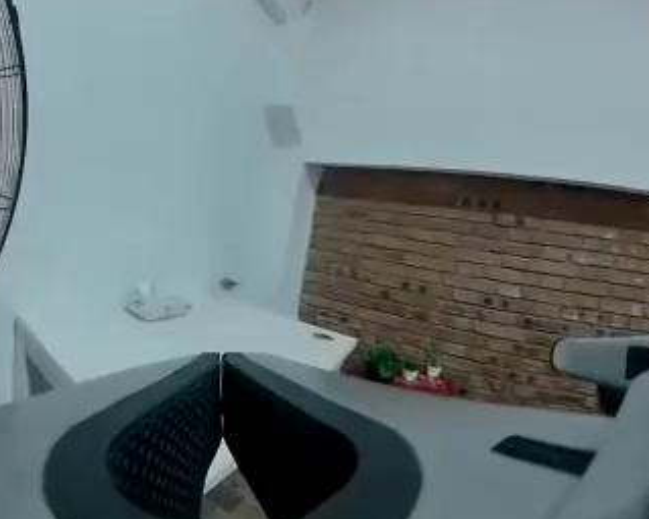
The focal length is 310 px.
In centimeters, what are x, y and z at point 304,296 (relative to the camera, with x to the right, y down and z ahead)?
(-9.9, 18.7, 160.6)

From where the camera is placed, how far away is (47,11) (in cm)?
34.8

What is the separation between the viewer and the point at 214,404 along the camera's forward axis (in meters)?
0.101

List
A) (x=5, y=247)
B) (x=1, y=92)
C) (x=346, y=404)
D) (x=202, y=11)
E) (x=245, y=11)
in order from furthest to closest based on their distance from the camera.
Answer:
(x=245, y=11)
(x=202, y=11)
(x=5, y=247)
(x=1, y=92)
(x=346, y=404)

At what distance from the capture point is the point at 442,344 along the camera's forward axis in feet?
4.613

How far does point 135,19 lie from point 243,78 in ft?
1.816

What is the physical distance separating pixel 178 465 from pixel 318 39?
67.68 inches

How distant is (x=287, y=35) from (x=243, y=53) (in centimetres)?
40.6

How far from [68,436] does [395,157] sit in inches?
54.96

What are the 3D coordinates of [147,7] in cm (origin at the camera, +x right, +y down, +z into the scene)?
(-45.5, -73.0, 59.3)

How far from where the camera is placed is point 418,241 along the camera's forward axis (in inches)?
56.75

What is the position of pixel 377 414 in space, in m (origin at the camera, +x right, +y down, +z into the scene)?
(0.015, 0.039, 0.081)

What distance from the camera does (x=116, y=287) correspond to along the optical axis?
740 mm

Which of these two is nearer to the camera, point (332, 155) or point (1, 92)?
point (1, 92)

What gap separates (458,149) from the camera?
1.246 m

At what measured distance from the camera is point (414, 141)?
1289 mm

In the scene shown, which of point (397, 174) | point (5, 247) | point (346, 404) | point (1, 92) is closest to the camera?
point (346, 404)

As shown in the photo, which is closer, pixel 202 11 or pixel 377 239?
pixel 202 11

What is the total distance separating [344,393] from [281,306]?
4.656 ft

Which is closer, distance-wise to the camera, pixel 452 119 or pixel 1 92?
pixel 1 92

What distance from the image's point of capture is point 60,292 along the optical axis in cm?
57.0

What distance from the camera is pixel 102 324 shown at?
23.05 inches

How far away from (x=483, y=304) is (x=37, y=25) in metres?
1.768
